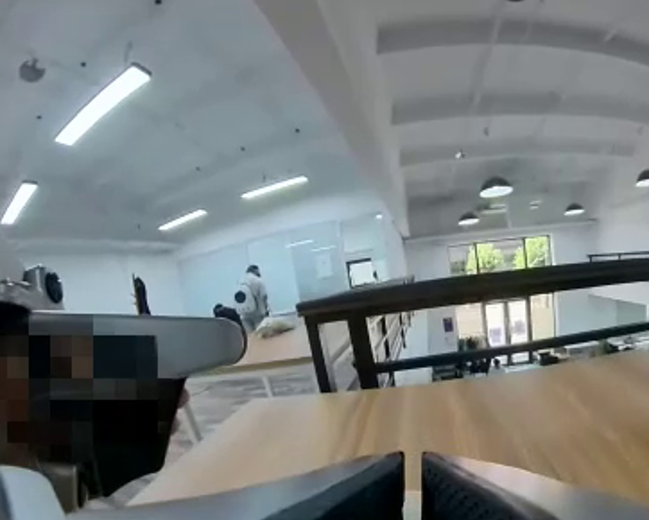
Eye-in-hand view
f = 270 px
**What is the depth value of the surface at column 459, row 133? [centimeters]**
Maybe 430.5 cm.

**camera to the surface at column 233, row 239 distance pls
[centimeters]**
Around 624.7 cm.

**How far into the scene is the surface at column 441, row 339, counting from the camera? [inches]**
About 242.0 in from the camera.

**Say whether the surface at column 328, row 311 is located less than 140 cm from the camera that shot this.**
Yes

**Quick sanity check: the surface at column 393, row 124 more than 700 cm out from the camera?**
No

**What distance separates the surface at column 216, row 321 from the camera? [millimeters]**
Estimated at 147 mm.

